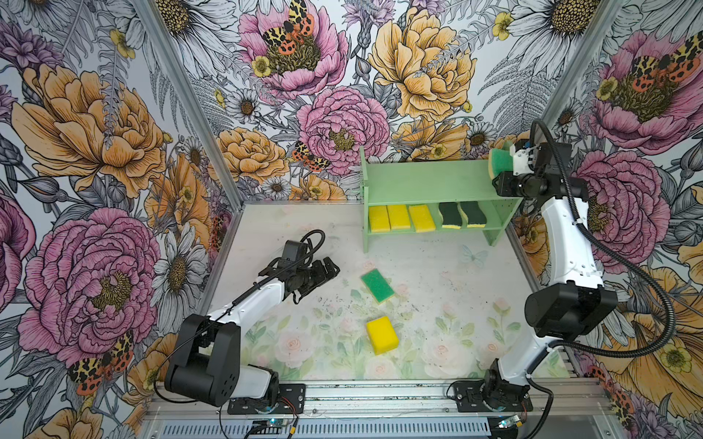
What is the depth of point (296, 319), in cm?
90.4
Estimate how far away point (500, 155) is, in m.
0.833
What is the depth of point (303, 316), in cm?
90.2
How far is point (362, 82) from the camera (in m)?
0.906
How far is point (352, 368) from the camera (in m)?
0.807
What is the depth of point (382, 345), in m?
0.805
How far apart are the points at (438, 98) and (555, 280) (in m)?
0.697
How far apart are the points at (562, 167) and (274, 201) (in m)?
1.096
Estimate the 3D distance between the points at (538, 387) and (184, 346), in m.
0.726
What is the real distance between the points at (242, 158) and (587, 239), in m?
1.113
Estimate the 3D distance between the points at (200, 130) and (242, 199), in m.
0.365
